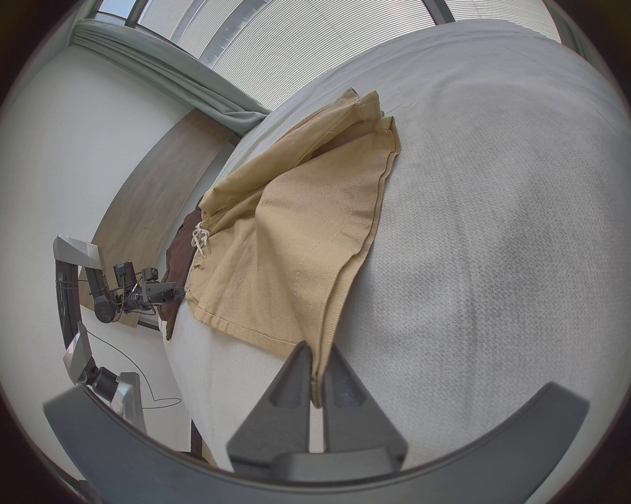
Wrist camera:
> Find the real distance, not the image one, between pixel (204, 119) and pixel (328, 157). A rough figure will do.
about 58in
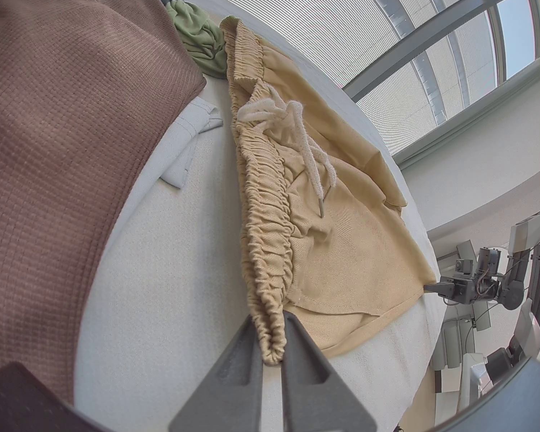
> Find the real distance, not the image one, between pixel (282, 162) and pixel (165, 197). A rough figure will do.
about 3in
